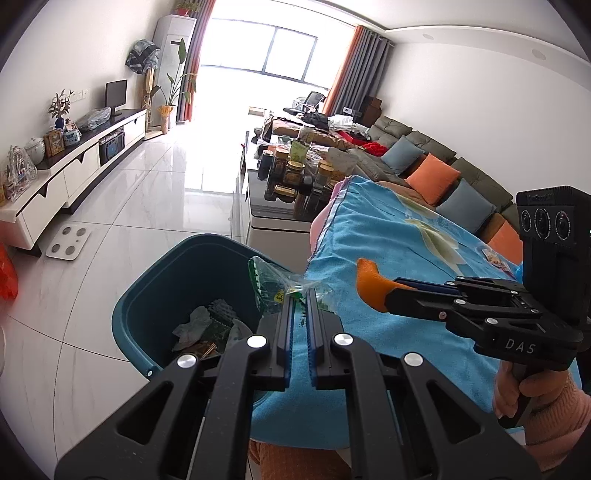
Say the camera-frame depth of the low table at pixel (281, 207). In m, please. 1.01
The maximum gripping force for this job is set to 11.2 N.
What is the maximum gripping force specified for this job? The maximum gripping force is 11.2 N.
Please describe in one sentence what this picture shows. A gripper holds a piece of clear plastic over the edge of a dark teal bin in a bright living room with a sofa, cushions and a long white cabinet.
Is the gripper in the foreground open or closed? Nearly closed, holding clear plastic.
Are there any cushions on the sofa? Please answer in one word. Yes
